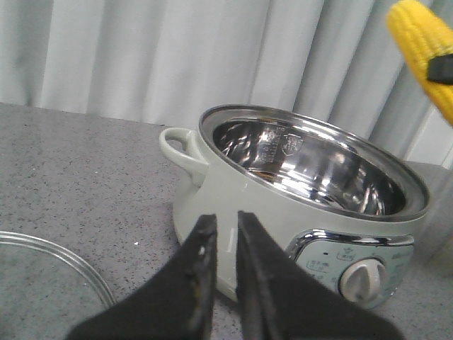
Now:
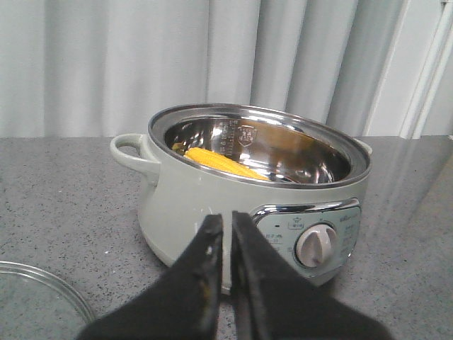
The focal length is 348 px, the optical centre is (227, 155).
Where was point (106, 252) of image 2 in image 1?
[136, 243]
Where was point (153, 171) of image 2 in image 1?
[200, 171]
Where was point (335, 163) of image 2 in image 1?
[387, 193]
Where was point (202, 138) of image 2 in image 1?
[249, 141]
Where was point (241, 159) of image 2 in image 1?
[283, 169]
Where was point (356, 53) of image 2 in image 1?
[413, 73]
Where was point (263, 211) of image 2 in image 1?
[311, 235]
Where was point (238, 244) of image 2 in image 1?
on the gripper
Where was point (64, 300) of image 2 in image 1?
[90, 288]
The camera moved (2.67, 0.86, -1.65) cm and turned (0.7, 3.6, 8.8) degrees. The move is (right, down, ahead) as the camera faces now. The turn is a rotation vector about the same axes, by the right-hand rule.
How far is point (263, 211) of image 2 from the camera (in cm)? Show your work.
Same point in image 1: (311, 235)
Lens distortion: small
With the camera's turn undone = (311, 235) rotated by (-0.7, -3.6, -8.8) degrees = (300, 226)
Shift in x = 300 - 263 = 37 px
Pixels from centre = 300 - 227 = 73 px
Depth = (focal length * move right - pixels from centre * move ahead) / shift = (348 * 2.67 - 73 * (-1.65)) / 37 = (929.16 - (-120.45)) / 37 = 1049.61 / 37 = 28.4 cm
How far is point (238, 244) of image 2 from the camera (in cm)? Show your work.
Same point in image 1: it moves with the camera, so can't triangulate
Estimated depth: about 9.2 cm
